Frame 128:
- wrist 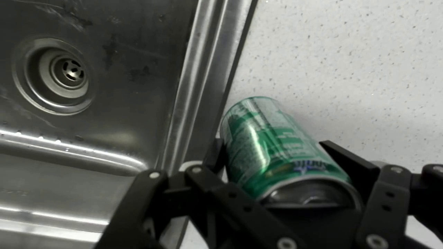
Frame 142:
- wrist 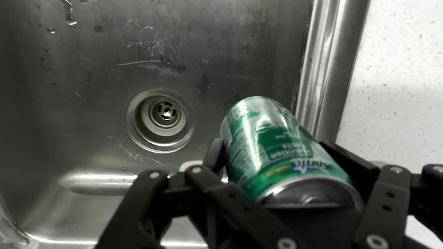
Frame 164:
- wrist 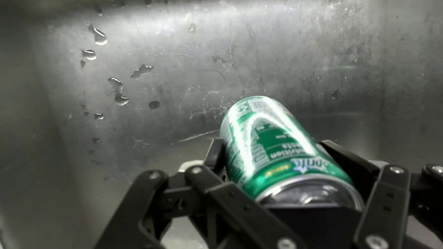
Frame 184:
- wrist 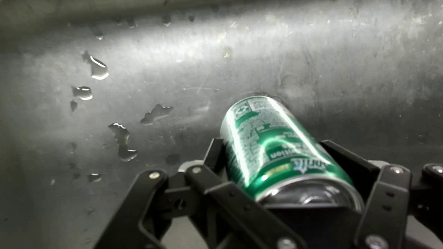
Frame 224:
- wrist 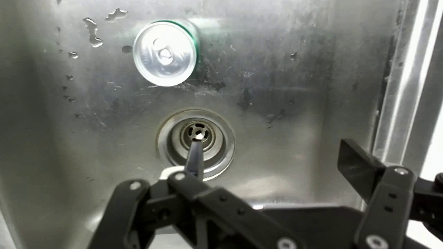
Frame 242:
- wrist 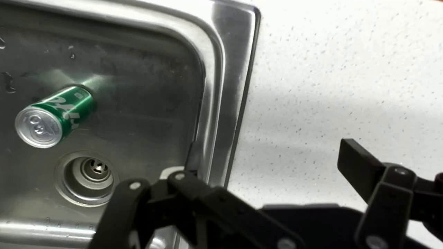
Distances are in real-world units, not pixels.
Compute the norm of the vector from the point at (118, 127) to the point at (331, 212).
40.3 centimetres
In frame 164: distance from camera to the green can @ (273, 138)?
13.1 centimetres
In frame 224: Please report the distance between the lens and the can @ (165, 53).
21.9 centimetres
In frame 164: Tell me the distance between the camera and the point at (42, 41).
26.9 centimetres
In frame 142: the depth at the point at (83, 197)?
43.3 centimetres
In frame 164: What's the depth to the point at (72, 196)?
30.4 centimetres
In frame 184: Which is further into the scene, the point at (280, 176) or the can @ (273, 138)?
The can @ (273, 138)
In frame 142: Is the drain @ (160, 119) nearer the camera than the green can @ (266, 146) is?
Nope
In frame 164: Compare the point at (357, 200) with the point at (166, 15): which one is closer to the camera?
The point at (357, 200)
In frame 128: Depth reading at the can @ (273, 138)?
13.1 centimetres
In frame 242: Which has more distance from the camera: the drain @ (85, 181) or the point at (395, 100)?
The drain @ (85, 181)
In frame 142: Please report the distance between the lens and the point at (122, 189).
43.9 centimetres
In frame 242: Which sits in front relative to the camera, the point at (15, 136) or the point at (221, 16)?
The point at (221, 16)
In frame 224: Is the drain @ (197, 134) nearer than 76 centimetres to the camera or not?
Yep
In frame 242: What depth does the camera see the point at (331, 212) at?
9.1 centimetres
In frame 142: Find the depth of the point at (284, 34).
35.0 centimetres
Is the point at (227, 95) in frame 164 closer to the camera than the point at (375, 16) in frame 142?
Nope
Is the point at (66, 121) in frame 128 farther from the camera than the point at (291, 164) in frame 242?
Yep
